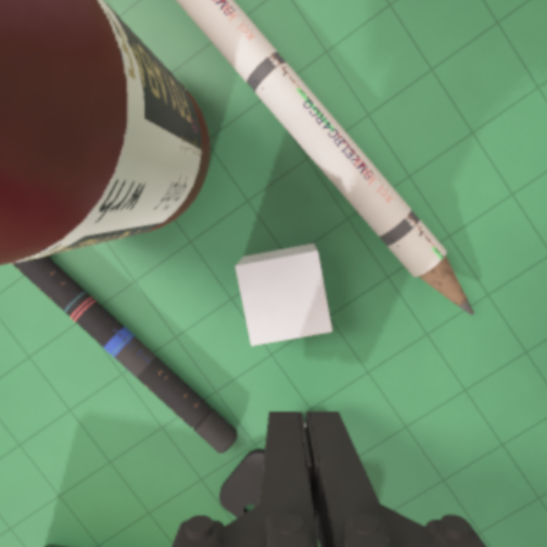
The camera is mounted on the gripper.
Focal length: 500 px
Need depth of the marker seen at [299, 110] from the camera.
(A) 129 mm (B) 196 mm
(A)
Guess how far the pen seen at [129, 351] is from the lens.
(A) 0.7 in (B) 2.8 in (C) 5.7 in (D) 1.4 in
(C)
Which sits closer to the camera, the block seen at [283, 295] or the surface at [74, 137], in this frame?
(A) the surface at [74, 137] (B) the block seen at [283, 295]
(A)
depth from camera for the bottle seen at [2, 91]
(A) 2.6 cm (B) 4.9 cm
(B)
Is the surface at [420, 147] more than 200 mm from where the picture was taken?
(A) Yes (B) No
(B)
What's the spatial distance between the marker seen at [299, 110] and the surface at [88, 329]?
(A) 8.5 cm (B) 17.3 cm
(A)
